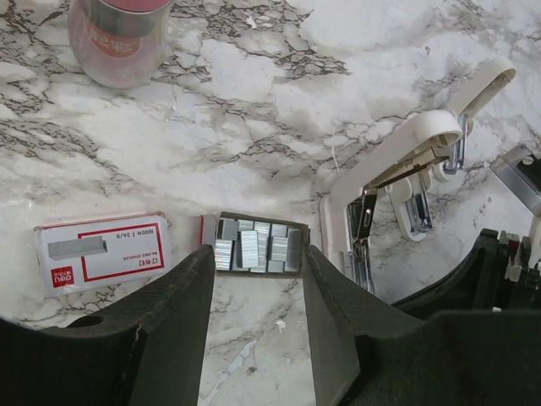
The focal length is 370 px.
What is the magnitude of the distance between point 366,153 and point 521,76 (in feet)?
0.85

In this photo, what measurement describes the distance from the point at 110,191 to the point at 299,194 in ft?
0.43

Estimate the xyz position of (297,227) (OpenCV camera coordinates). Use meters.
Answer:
(0.020, 0.018, 0.268)

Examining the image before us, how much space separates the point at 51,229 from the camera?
194 mm

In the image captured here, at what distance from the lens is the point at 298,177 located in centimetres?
28.0

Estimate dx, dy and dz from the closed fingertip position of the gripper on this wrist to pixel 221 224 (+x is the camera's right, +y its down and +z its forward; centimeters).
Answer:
(-2.7, -0.6, 9.1)

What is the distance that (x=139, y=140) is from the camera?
231 millimetres

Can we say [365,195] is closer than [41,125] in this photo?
No

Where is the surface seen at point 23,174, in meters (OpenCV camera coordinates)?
(-0.137, -0.016, 0.204)

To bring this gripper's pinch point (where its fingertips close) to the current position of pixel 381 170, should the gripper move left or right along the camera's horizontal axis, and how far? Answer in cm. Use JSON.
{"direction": "right", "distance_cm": 7.3}

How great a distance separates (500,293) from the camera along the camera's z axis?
214mm

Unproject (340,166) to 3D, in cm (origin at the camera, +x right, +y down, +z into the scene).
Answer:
(5.7, -3.0, 29.8)

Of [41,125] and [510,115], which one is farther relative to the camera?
[510,115]

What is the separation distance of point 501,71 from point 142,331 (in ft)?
1.09

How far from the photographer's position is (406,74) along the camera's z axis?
0.34m

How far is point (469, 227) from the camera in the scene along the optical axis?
36.3 centimetres

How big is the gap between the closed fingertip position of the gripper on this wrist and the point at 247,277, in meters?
0.11

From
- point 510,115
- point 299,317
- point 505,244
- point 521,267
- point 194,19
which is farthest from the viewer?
point 510,115

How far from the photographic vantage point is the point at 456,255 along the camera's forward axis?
1.156ft

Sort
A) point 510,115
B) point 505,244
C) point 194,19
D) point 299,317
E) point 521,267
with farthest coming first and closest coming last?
point 510,115
point 299,317
point 194,19
point 505,244
point 521,267

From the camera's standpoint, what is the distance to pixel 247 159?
0.862 ft

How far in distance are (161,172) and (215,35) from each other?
0.348 feet

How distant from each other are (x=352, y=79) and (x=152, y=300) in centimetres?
27.3

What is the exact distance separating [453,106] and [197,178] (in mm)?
249

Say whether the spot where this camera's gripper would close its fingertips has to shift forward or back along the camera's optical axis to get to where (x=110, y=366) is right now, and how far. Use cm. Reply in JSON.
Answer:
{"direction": "back", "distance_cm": 9.6}

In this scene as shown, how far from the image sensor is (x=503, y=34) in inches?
16.07

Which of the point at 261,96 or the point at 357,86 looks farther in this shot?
the point at 357,86
